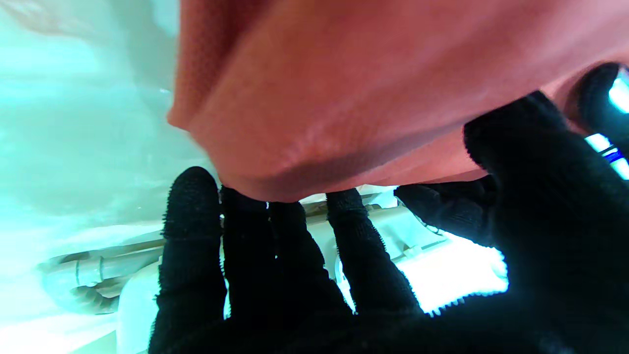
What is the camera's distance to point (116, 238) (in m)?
0.157

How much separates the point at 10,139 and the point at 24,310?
21.9 centimetres

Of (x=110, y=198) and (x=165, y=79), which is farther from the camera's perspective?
(x=110, y=198)

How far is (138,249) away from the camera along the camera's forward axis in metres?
0.173

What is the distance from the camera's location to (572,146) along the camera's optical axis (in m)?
0.055

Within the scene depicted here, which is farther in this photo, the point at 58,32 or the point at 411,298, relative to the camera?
the point at 411,298

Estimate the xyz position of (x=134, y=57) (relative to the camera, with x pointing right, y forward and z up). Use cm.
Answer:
(-4.9, 7.2, 3.2)

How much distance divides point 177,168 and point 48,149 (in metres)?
0.042

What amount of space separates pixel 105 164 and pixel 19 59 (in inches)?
1.83

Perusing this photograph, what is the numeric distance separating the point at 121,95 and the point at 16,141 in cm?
3.6

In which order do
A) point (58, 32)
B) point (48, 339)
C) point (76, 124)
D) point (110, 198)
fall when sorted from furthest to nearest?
point (48, 339) → point (110, 198) → point (76, 124) → point (58, 32)

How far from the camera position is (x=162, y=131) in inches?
3.83

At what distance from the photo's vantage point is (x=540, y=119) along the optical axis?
0.202 feet

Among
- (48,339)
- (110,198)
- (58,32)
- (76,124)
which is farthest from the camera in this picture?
(48,339)

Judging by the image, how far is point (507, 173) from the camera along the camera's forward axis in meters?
0.061

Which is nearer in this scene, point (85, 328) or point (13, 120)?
point (13, 120)

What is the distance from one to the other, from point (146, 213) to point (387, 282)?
12.8cm

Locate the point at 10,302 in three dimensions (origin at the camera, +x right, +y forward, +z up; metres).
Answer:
(-0.215, 0.183, -0.088)

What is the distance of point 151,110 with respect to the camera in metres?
0.088

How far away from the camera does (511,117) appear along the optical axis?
0.211 feet

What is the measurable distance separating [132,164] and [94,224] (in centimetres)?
5.7

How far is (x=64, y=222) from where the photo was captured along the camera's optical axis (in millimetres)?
125

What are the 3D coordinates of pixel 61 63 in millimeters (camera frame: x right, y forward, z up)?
(-65, 67, 29)
